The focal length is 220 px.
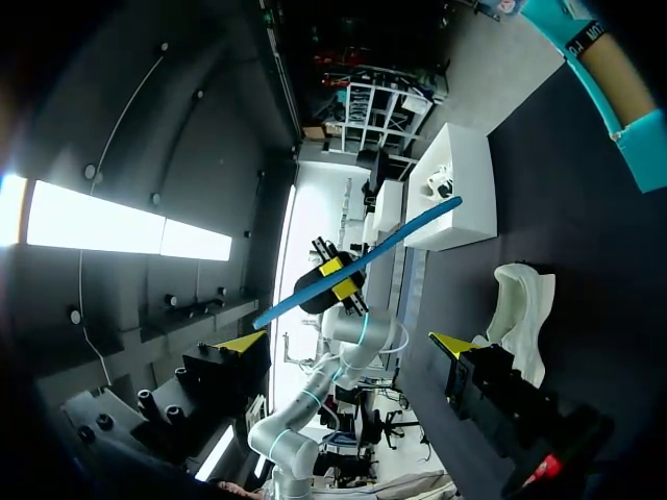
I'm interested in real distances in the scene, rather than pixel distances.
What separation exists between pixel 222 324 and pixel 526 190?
3.98 meters

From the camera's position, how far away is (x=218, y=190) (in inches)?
123.76

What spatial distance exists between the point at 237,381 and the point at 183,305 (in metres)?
3.52

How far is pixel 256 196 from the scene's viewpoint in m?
4.77

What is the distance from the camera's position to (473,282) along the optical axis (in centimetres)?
53.8

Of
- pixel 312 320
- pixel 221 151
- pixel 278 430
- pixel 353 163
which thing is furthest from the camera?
pixel 353 163

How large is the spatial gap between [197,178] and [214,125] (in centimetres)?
88.9

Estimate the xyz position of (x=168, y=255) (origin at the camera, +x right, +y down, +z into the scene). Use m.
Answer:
(-1.414, -0.005, 1.280)

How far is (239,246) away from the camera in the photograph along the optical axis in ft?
14.22

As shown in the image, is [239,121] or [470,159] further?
[239,121]

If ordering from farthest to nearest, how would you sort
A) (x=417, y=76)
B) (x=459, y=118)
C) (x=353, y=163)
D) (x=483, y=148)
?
(x=353, y=163) > (x=417, y=76) > (x=459, y=118) > (x=483, y=148)

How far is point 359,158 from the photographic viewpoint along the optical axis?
4.41 meters

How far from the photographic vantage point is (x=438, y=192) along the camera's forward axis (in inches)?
26.76

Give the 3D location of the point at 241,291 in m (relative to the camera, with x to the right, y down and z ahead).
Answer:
(-2.536, 0.818, 4.661)

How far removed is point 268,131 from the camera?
3903mm

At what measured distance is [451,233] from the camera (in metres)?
0.51

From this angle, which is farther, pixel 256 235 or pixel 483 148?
pixel 256 235

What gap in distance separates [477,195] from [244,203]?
4648 mm

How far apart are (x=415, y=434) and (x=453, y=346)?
9.372 feet

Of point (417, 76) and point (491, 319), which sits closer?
point (491, 319)

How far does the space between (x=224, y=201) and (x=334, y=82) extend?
2.73m

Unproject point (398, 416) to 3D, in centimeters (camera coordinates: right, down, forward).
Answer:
(71.4, 231.6, 249.6)

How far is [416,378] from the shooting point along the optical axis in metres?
0.79
